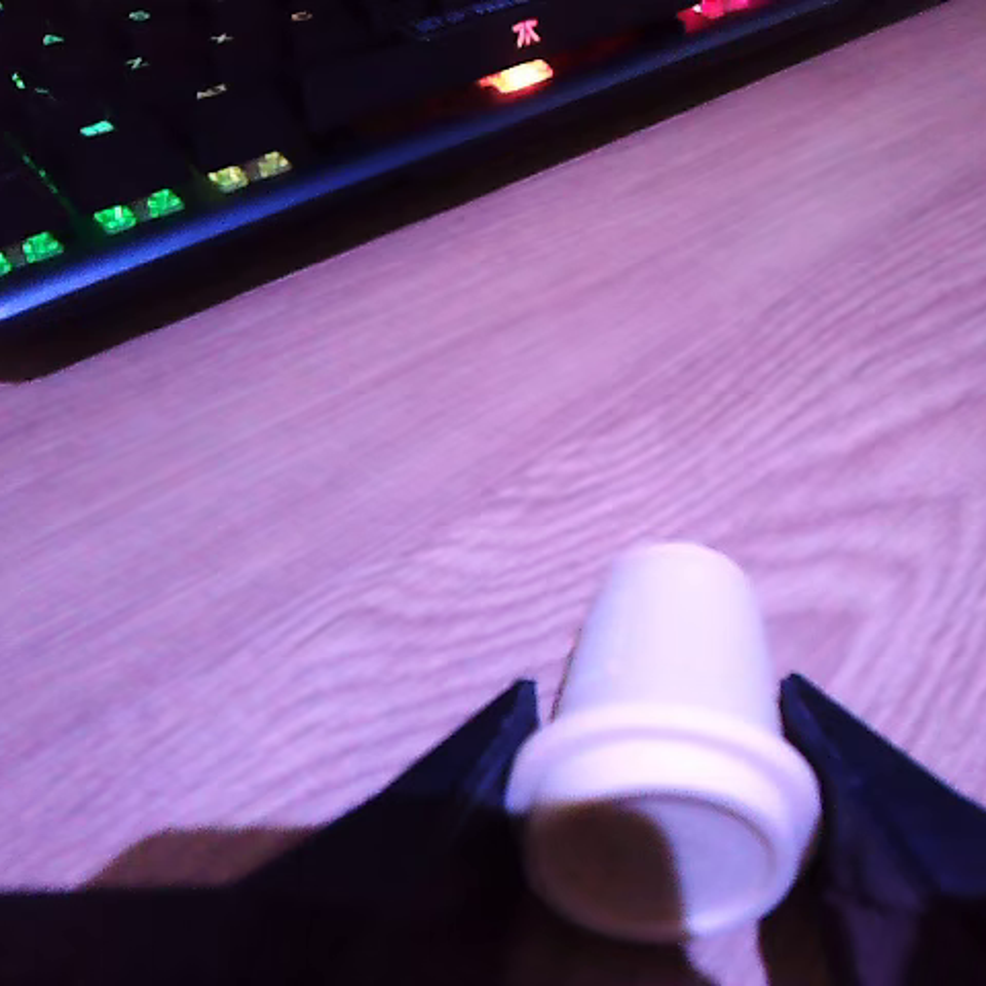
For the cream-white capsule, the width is 3.2 cm.
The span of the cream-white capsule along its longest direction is 4.5 cm.
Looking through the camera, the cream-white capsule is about 9.4 cm away.
